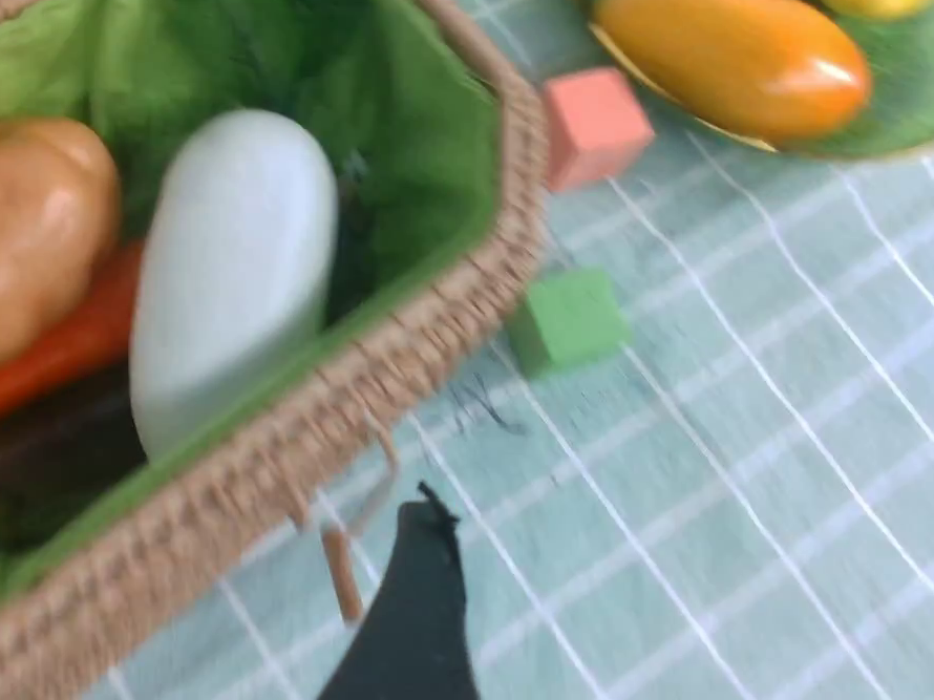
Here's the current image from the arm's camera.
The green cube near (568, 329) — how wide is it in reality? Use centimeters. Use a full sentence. To grasp the green cube near (568, 329), the gripper must open about 4.3 cm.
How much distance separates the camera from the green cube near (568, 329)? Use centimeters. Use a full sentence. The green cube near (568, 329) sits 36.5 cm from the camera.
